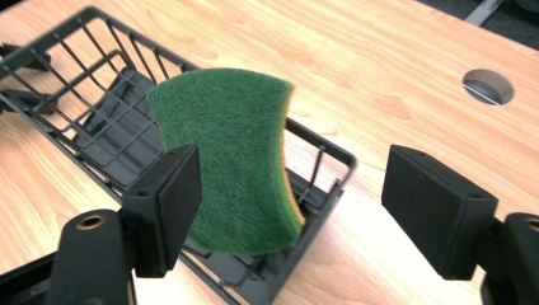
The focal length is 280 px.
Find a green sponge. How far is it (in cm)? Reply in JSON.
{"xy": [219, 107], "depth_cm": 13.7}
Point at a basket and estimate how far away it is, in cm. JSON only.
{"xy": [99, 107], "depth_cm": 25.4}
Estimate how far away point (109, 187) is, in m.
0.147
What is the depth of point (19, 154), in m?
0.269
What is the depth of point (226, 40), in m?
0.335
